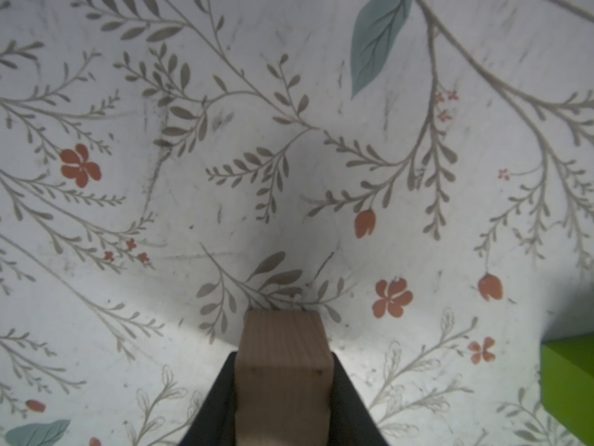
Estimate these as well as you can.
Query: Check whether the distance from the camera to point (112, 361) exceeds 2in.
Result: Yes
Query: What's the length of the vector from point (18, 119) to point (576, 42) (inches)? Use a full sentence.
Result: Measured in 3D, the distance from point (18, 119) to point (576, 42) is 7.6in.
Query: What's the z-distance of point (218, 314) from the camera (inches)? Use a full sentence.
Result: Looking through the camera, point (218, 314) is about 3.9in away.
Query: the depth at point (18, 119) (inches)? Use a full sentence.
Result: Measured from the camera, point (18, 119) is 3.2in away.
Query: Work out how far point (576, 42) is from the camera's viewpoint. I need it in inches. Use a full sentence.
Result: Relative to the camera, point (576, 42) sits at a depth of 3.5in.
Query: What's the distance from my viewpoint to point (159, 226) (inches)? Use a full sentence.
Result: Point (159, 226) is at a depth of 3.6in.
